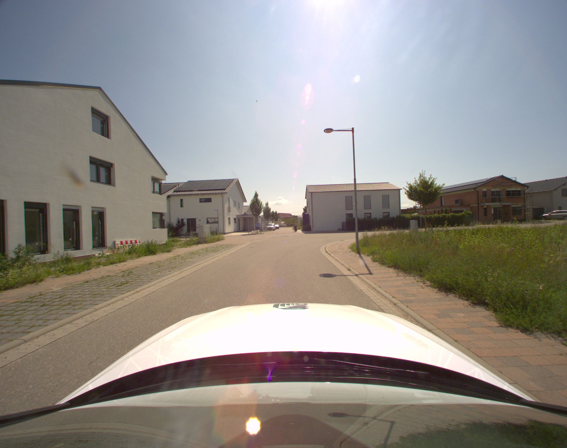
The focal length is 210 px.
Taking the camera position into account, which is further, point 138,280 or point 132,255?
point 132,255

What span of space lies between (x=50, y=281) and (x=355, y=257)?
9.98 meters

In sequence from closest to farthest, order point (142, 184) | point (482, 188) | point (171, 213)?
point (142, 184), point (171, 213), point (482, 188)

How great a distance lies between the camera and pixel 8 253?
26.9 ft

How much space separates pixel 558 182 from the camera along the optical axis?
37976 millimetres

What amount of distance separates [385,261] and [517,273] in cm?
361

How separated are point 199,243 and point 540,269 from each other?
17.1 meters

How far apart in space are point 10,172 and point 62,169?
1985 mm

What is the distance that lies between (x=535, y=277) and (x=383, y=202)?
31.0m

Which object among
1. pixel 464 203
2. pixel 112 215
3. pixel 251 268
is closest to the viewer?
pixel 251 268

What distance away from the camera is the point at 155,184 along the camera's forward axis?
1771 centimetres

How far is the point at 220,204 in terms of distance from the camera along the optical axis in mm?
31126

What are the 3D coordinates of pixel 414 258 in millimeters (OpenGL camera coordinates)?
(3826, -1070, -6376)

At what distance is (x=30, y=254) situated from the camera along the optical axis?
8714mm

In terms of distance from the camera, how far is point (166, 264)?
805 centimetres

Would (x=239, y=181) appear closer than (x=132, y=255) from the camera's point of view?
No

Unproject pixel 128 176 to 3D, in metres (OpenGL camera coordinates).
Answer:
(-10.70, 3.05, -14.31)

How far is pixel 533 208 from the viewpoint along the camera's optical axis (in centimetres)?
3534

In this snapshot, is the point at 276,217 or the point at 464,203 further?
the point at 276,217

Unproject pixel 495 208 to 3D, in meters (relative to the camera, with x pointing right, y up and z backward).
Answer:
(34.90, 2.41, -35.67)

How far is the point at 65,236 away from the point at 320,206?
27.9 metres

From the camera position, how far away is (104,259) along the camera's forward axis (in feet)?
31.8

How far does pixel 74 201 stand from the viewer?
35.3 ft
